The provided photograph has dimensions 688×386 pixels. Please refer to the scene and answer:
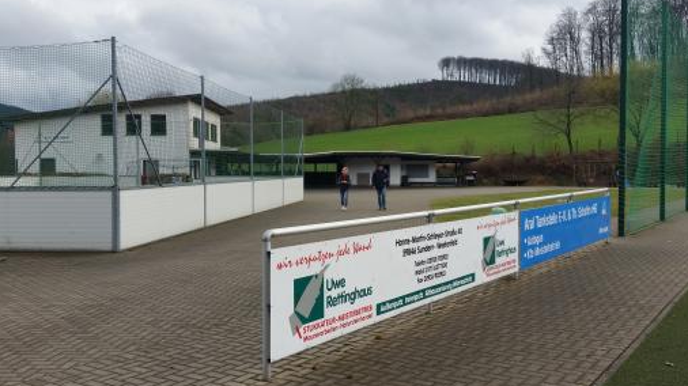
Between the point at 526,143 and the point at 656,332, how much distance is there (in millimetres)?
61103

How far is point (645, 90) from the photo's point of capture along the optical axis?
14.8 metres

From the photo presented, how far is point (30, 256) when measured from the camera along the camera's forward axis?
11.8m

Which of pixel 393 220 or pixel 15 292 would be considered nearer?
pixel 393 220

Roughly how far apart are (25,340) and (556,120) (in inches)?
2476

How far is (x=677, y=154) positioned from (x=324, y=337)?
1669 centimetres

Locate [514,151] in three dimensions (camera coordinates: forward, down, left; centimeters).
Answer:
(6098, -380, -1564)

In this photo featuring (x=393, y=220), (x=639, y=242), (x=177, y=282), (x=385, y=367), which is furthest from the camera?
(x=639, y=242)

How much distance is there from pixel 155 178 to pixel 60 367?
9.04 metres

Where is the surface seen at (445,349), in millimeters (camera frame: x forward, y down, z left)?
(5512, 1299, -838)

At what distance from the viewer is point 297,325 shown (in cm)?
482

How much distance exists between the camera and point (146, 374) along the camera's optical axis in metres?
4.98

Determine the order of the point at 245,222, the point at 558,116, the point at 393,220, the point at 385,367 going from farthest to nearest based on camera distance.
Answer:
the point at 558,116 > the point at 245,222 > the point at 393,220 > the point at 385,367

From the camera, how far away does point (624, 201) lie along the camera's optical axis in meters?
13.6

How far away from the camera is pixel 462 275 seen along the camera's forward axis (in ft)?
23.4

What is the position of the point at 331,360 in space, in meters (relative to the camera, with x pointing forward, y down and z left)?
(5.28, 1.33, 0.10)

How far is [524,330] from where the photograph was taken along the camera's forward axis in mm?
6126

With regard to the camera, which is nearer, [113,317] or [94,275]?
[113,317]

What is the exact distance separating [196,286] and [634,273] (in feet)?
19.6

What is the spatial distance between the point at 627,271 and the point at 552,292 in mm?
2160

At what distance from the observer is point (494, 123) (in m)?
78.2

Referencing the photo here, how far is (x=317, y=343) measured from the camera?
198 inches

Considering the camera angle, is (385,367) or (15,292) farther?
(15,292)
